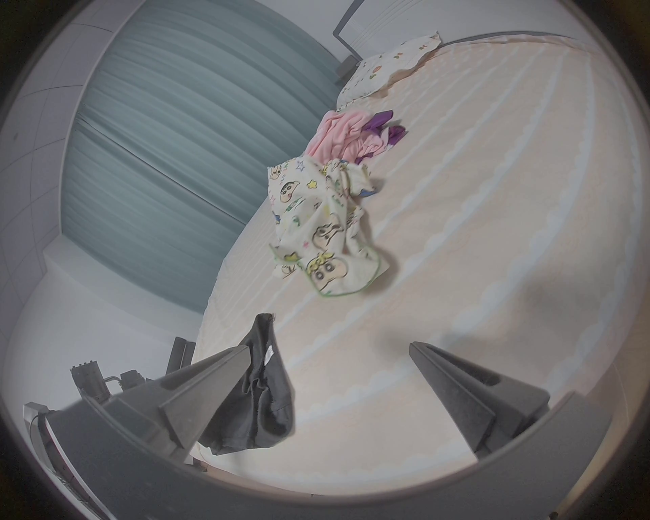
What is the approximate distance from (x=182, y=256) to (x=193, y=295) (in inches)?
25.16

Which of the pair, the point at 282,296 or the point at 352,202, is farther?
the point at 282,296

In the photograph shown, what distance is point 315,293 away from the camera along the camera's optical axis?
26.4 centimetres

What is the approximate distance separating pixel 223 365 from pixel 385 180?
0.31m

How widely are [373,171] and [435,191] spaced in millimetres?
156

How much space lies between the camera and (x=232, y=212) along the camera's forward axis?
1.54m

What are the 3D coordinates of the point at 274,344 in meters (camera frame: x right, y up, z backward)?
(-0.087, -0.143, -0.275)

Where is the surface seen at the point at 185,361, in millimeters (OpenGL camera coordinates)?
(-1672, -1208, -1557)

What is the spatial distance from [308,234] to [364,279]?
0.09 m

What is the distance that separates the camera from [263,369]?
259mm

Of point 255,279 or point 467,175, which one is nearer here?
point 467,175

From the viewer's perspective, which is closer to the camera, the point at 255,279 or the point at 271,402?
the point at 271,402

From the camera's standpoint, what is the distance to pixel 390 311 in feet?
0.53

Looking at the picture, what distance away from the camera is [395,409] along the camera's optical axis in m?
0.11

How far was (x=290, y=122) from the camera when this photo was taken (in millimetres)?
1213

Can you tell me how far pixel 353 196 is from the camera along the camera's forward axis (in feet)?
0.96

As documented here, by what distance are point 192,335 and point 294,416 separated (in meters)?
2.65

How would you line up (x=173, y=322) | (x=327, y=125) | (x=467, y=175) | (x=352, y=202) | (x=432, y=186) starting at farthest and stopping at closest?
(x=173, y=322)
(x=327, y=125)
(x=352, y=202)
(x=432, y=186)
(x=467, y=175)

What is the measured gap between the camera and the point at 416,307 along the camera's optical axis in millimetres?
143

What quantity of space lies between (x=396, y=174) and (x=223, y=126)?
5.170 ft

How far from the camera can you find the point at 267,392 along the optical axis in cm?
21.7

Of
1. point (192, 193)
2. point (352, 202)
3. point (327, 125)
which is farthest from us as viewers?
point (192, 193)

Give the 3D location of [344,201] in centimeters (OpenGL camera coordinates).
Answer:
(2.9, 8.9, -25.7)
